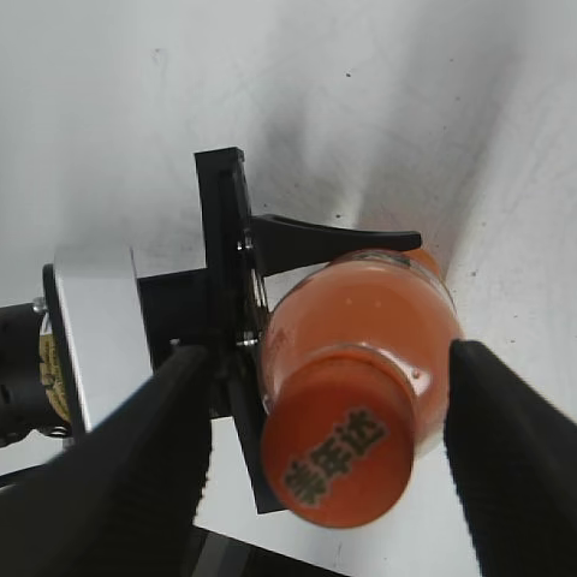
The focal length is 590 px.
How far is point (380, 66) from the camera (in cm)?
33.5
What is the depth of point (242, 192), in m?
0.256
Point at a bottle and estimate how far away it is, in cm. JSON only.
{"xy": [358, 339], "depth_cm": 14.2}
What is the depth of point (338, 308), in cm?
15.3
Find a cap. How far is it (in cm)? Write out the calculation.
Location: (339, 441)
Edge pixels: (338, 357), (338, 527)
Size in pixels = 527 - 357 = 170 px
True size ~ 3.1 cm
Depth = focal length * true size / size in pixels = 590 * 3.1 / 170 = 10.8 cm
